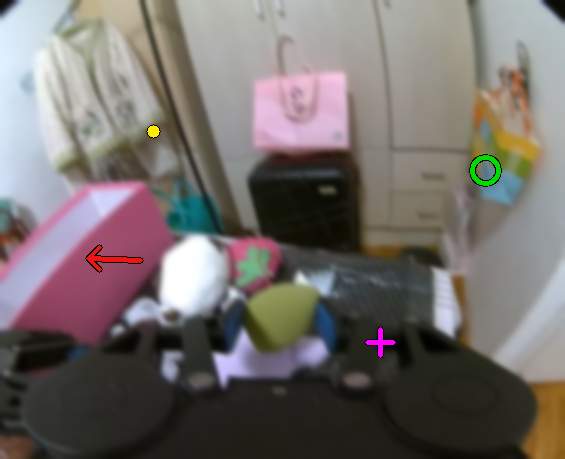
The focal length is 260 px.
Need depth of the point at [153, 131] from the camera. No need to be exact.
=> 107 centimetres, roughly.
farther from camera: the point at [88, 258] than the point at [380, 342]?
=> Yep
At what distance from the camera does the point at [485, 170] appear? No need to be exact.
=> Somewhere near 48 centimetres.
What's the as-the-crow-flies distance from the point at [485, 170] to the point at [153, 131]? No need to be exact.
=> Roughly 130 centimetres.
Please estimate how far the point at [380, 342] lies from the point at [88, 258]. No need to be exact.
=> Estimated: 30 centimetres.
